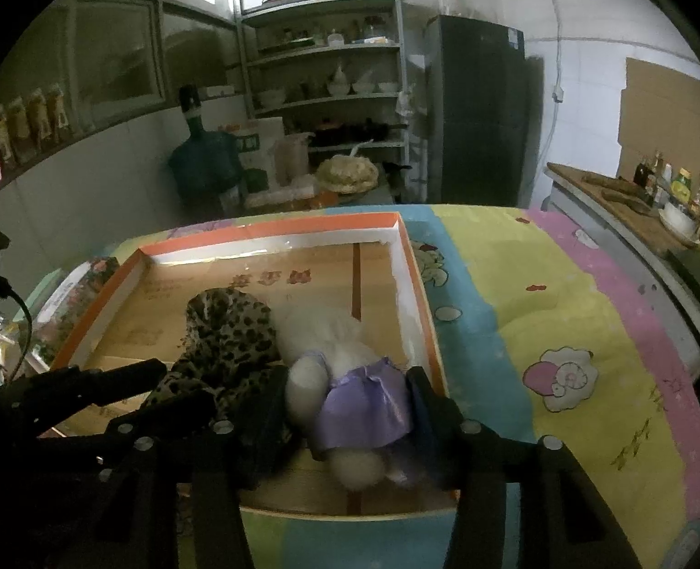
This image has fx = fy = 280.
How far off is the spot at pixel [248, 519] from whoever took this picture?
92 millimetres.
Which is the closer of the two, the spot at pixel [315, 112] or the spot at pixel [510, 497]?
The spot at pixel [510, 497].
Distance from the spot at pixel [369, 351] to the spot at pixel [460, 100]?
1755 millimetres.
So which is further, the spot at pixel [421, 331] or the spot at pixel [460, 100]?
The spot at pixel [460, 100].
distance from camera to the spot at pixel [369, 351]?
113 millimetres.
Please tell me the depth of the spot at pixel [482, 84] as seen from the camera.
1223 millimetres.
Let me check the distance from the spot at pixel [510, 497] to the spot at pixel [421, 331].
106 millimetres.
